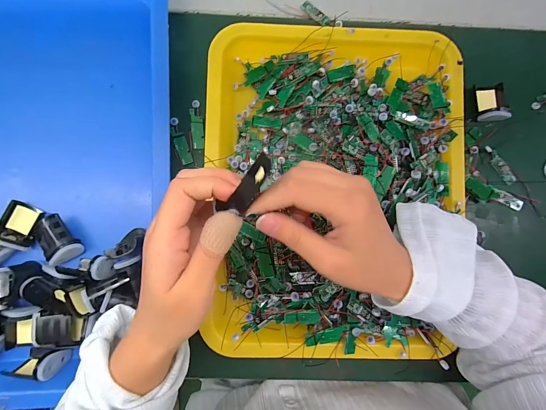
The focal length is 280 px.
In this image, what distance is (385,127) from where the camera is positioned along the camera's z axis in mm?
293

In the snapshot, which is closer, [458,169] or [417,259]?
[417,259]

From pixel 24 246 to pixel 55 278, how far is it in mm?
53

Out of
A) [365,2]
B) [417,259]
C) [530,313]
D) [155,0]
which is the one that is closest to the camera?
[417,259]

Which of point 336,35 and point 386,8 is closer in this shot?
point 336,35

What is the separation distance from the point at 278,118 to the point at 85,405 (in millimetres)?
289

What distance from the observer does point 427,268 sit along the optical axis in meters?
0.197

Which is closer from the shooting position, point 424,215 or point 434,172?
point 424,215

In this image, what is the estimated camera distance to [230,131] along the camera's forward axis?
305 millimetres

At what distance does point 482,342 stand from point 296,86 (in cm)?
28.6

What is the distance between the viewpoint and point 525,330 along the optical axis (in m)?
0.223

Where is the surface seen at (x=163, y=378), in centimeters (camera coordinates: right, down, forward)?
(-8.2, 13.0, 21.3)

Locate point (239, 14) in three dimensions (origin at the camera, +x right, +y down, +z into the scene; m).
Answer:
(-0.038, -0.214, 0.320)

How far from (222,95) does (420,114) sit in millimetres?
211

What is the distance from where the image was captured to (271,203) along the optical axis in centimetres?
17.0

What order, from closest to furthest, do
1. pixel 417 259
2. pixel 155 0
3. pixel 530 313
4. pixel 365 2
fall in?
pixel 417 259 → pixel 530 313 → pixel 155 0 → pixel 365 2

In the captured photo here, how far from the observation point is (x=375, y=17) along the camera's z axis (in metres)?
0.323

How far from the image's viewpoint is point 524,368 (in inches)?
8.84

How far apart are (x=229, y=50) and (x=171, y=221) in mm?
217

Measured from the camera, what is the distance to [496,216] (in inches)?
12.74

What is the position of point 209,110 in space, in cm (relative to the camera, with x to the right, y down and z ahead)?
(-6.4, -9.4, 28.4)

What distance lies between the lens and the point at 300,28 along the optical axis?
0.950 ft

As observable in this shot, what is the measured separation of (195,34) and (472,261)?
0.353 meters
